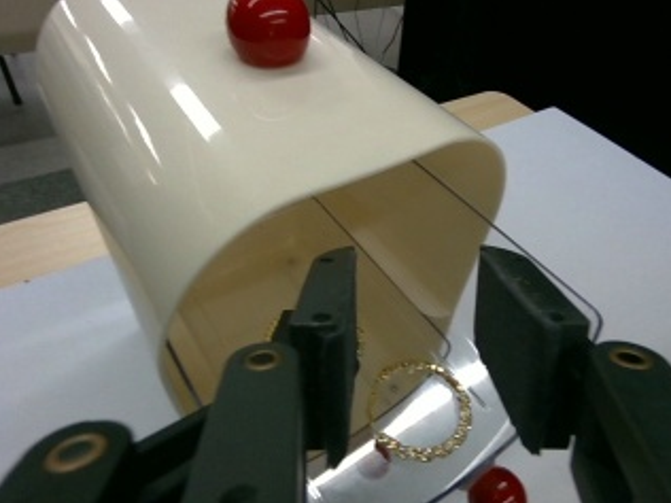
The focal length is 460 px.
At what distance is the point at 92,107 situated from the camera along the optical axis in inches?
6.07

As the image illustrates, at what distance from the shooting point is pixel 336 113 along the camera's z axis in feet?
0.432

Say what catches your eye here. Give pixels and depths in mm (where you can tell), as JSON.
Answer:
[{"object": "clear tray", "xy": [461, 467]}, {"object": "red knob", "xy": [268, 26], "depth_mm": 138}, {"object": "gold chain bracelet", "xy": [419, 412]}, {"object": "rolled-back lid", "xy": [251, 158], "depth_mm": 117}]

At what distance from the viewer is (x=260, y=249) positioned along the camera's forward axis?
343 millimetres

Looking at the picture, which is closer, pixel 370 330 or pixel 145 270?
pixel 145 270

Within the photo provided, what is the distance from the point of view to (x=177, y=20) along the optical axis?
167 mm

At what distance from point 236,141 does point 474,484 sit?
11.9 centimetres

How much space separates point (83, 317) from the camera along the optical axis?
335 mm

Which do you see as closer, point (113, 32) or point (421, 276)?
point (113, 32)

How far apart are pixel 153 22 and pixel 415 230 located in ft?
0.437

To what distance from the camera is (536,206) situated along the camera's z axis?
43.7cm

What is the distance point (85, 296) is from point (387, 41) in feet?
5.449

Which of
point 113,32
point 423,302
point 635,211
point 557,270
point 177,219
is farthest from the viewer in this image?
point 635,211

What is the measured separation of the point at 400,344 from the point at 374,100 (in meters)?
0.180

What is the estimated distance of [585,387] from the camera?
0.067 m

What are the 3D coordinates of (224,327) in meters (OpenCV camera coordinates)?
(-0.072, 0.050, 0.311)

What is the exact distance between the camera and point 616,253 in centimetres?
39.6

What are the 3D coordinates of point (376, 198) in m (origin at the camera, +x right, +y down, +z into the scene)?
(0.022, -0.027, 0.238)
